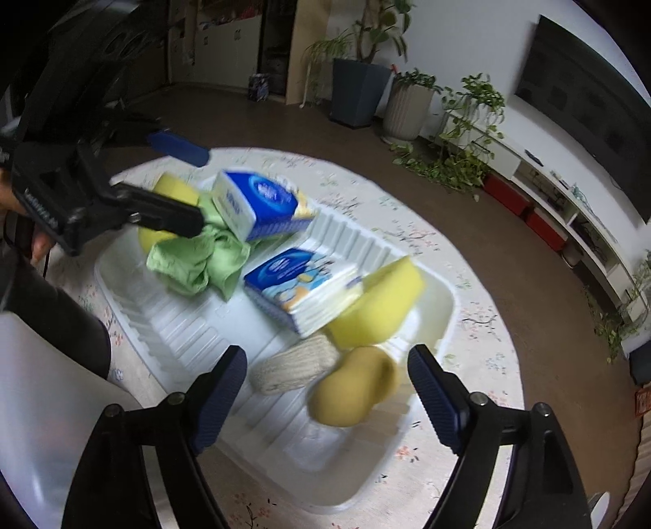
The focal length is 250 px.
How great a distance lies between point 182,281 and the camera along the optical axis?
13.8 centimetres

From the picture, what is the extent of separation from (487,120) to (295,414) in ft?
5.427

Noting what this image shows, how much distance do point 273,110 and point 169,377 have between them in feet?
7.246

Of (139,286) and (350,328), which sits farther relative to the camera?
(139,286)

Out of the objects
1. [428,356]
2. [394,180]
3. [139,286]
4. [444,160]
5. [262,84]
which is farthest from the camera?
[262,84]

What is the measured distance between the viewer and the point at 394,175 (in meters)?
1.234

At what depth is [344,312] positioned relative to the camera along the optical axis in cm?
14.4

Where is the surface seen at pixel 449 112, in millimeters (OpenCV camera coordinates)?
(727, -1002, 1083)

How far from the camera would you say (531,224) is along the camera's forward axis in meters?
1.204

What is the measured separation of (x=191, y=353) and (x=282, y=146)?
143.2 cm

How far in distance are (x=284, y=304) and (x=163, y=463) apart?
0.098m

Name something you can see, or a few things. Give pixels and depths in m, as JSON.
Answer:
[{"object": "beige knitted roll", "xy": [293, 366], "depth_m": 0.147}, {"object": "green cloth", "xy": [204, 261], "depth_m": 0.148}, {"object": "white ribbed tray", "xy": [171, 326], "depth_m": 0.165}, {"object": "tan sponge", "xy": [354, 395], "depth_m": 0.128}, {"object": "blue Vinda tissue pack", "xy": [256, 204], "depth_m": 0.150}]

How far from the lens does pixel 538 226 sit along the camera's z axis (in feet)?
3.871

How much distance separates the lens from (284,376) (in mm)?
145

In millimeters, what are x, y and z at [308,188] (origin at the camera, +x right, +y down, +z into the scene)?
(-22, -113, 284)

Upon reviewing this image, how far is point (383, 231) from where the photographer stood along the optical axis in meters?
0.257

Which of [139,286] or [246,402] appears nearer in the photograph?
[246,402]

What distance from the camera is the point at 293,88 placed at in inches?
67.87
